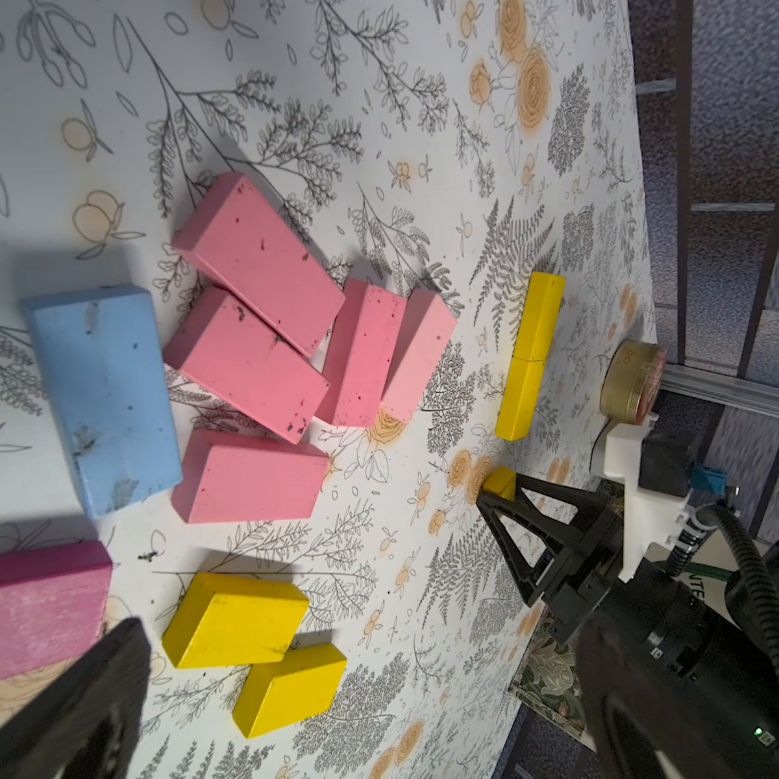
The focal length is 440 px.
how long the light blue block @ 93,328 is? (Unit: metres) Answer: 0.061 m
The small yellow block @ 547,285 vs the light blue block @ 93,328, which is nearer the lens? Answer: the light blue block
